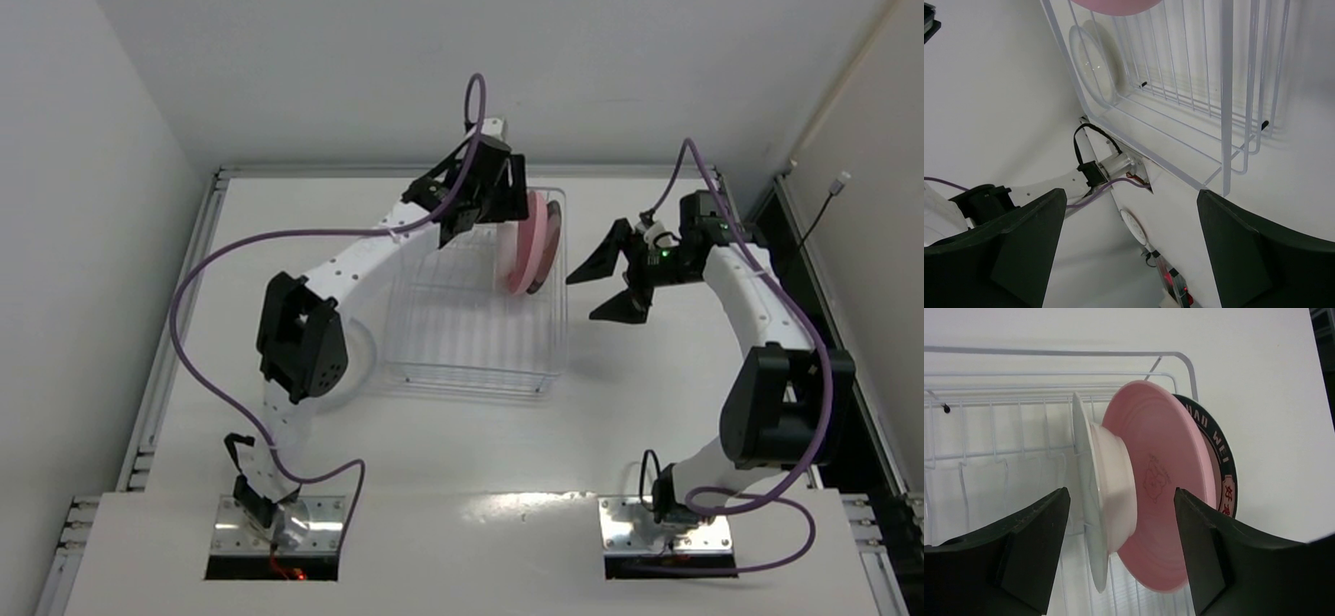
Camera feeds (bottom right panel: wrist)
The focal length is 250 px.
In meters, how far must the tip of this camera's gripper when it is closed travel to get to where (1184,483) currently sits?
0.077

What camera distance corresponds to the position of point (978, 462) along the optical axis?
0.982 feet

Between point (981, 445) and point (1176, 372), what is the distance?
0.290 meters

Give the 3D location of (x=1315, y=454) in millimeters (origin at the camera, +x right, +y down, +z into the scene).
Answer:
(343, -15, 466)

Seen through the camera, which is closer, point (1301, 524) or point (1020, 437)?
point (1020, 437)

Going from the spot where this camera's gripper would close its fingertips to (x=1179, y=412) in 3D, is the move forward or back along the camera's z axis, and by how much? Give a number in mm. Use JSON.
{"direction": "forward", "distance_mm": 29}

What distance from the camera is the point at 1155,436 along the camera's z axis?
0.791 feet

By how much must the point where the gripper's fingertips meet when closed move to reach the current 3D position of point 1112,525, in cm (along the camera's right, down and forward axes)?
(-0.7, 2.6, 2.9)

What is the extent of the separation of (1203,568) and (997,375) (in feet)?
1.079

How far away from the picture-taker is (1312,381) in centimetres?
47.5

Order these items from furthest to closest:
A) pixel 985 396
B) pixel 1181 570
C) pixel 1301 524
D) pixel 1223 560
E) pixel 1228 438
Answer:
pixel 1301 524 > pixel 1228 438 > pixel 985 396 > pixel 1181 570 > pixel 1223 560

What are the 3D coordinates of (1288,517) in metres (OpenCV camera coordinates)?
(0.273, 0.096, 0.437)

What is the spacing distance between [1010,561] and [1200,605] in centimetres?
7.0

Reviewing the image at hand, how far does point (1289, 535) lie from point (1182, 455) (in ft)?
1.184

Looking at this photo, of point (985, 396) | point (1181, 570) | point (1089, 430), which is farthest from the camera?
point (985, 396)

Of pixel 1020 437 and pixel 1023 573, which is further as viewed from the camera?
pixel 1020 437

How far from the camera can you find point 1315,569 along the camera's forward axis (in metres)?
0.040

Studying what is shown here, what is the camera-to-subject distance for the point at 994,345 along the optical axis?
1.025 feet

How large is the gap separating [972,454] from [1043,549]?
24.8 cm

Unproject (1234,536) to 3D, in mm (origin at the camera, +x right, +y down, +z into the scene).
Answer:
(30, 22, 73)

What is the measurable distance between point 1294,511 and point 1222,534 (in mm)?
455

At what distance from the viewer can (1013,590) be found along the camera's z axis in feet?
0.259

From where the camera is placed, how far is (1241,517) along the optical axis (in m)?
0.407

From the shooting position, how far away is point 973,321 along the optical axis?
30.7cm

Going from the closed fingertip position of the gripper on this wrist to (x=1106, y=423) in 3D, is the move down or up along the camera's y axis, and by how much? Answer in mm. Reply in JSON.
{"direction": "up", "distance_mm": 65}

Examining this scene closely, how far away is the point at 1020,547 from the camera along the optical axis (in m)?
0.085
